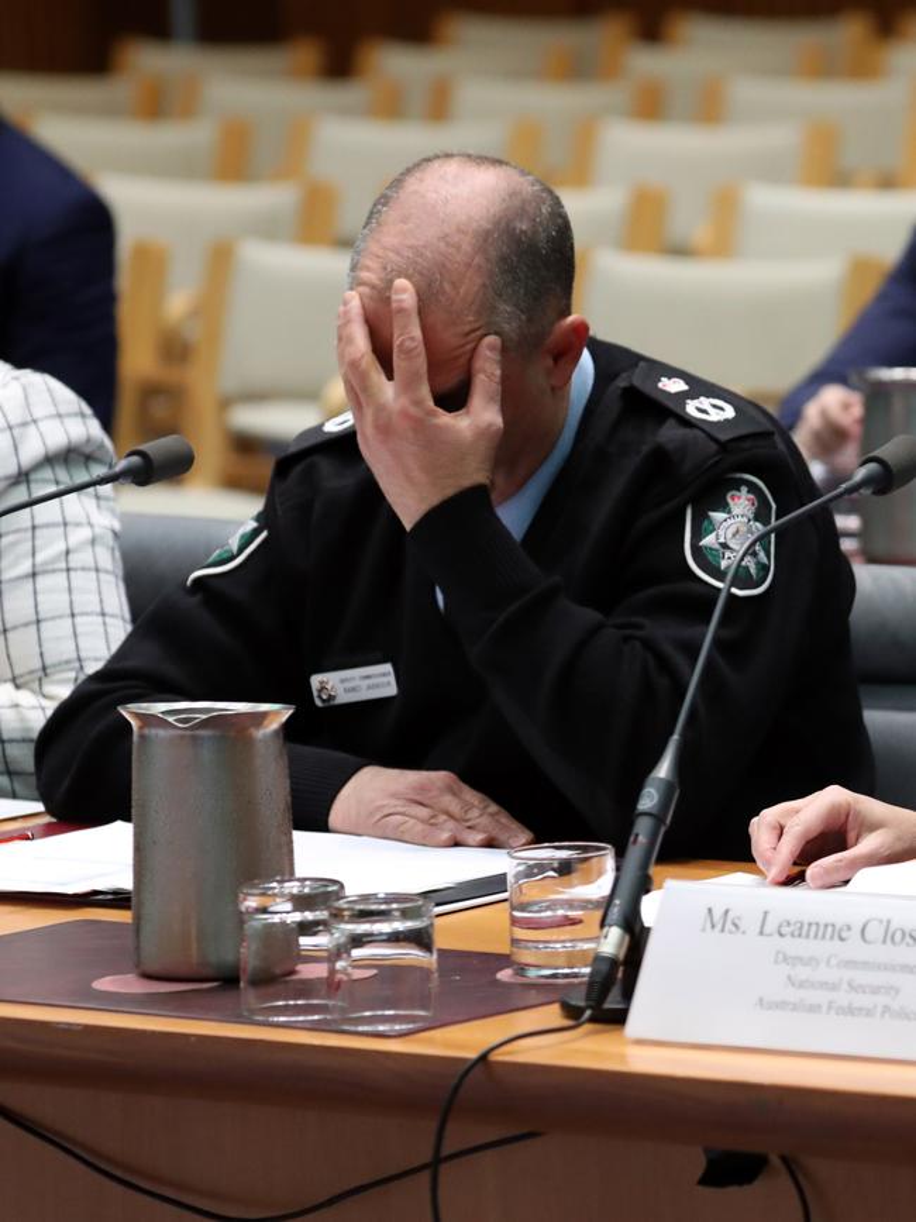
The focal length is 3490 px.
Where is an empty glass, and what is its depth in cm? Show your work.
Location: (288, 949)
Edges: (286, 878), (288, 1022)
Size in the image = √((288 − 286)² + (1022 − 878)²) = 144 px
Real size ≈ 9.3 cm
Depth = focal length × real size ÷ size in the image = 3490 × 9.3 ÷ 144 = 225.4 cm
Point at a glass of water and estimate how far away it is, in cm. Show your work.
Location: (557, 906)
Edges: (541, 978), (571, 840)
Size in the image = √((571 − 541)² + (978 − 840)²) = 141 px
Real size ≈ 9.4 cm
Depth = focal length × real size ÷ size in the image = 3490 × 9.4 ÷ 141 = 232.7 cm
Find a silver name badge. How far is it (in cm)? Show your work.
Location: (354, 685)
Edges: (312, 691), (395, 680)
Size in the image = √((395 − 312)² + (691 − 680)²) = 84 px
Real size ≈ 7.3 cm
Depth = focal length × real size ÷ size in the image = 3490 × 7.3 ÷ 84 = 303.3 cm
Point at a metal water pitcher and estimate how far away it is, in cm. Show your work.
Location: (205, 829)
Edges: (182, 978), (221, 705)
Size in the image = √((221 − 182)² + (978 − 705)²) = 276 px
Real size ≈ 18.4 cm
Depth = focal length × real size ÷ size in the image = 3490 × 18.4 ÷ 276 = 232.7 cm
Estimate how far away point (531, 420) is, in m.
2.869
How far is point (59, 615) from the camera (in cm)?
329.1
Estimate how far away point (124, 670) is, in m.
3.041
